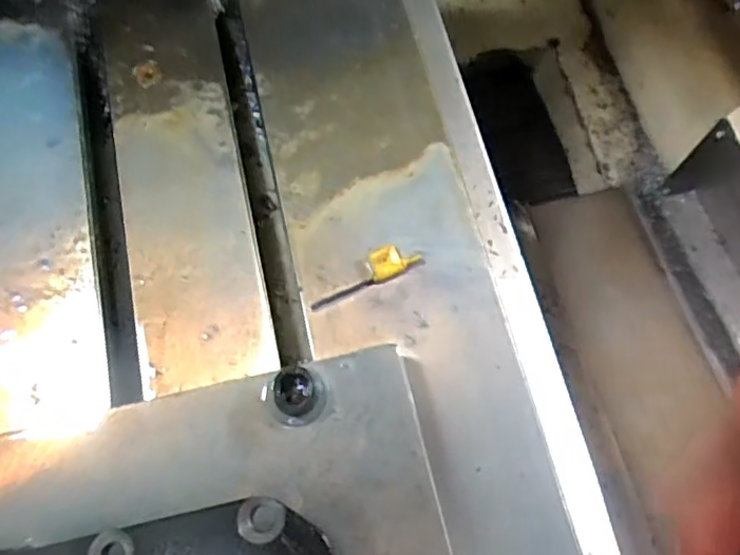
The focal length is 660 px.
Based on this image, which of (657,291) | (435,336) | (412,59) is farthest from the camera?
(657,291)

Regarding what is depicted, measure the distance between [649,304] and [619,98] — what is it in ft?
1.424

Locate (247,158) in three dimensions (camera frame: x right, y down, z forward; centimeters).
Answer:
(-8.7, -8.4, 46.8)

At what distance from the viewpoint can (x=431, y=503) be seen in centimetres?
33.2

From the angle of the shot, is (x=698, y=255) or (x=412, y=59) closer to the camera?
(x=412, y=59)

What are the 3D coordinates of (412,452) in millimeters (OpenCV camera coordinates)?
(22, 90, 339)

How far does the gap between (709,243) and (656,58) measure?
28.0 centimetres

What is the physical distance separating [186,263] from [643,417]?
51.6 centimetres

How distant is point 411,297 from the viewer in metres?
0.399

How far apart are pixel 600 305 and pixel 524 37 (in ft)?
1.775

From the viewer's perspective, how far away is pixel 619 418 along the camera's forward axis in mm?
691

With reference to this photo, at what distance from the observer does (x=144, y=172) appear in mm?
424

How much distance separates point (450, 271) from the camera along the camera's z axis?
0.403 m

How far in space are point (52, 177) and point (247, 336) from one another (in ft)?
0.569

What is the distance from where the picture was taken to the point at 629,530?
646 millimetres

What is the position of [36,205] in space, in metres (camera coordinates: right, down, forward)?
(-0.216, -0.047, 0.426)

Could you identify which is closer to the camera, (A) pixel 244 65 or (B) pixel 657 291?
(A) pixel 244 65

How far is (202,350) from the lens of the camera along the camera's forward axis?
390 millimetres

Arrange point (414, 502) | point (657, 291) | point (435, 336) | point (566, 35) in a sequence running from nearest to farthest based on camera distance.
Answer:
1. point (414, 502)
2. point (435, 336)
3. point (657, 291)
4. point (566, 35)

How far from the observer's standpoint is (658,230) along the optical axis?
79.8 centimetres

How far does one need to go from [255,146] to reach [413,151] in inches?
4.55

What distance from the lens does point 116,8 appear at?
0.466 meters

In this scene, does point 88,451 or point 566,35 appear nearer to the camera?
point 88,451
